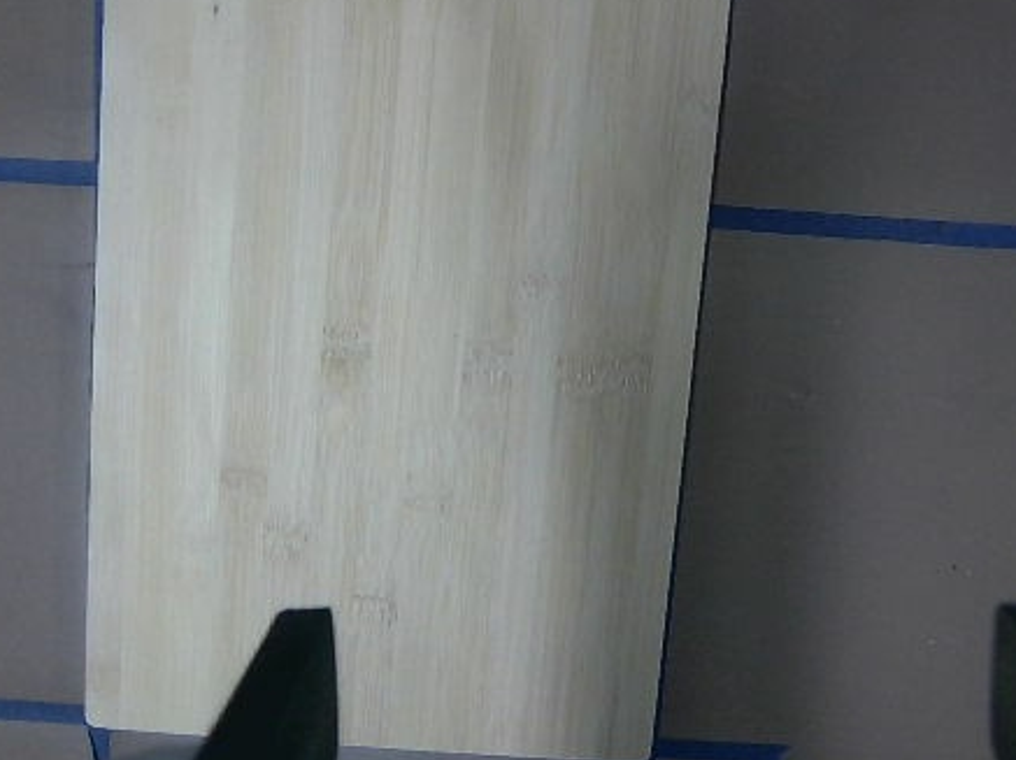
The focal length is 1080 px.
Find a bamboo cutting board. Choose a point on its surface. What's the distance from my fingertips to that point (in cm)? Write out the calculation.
Where the fingertips would meet: pixel (654, 635), depth ≈ 16.0 cm
Bamboo cutting board: pixel (408, 191), depth ≈ 43.3 cm
Ahead = object depth − fingertip depth = 43.3 − 16.0 = 27.3 cm
Right of the fingertips ≈ -7.8 cm
Down from the fingertips ≈ -8.0 cm
Straight-line distance = √(ahead² + right² + down²) = √(27.3² + (-7.8)² + (-8.0)²) = 29.5 cm
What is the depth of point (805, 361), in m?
0.46
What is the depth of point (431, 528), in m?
0.45
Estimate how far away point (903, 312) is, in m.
0.45
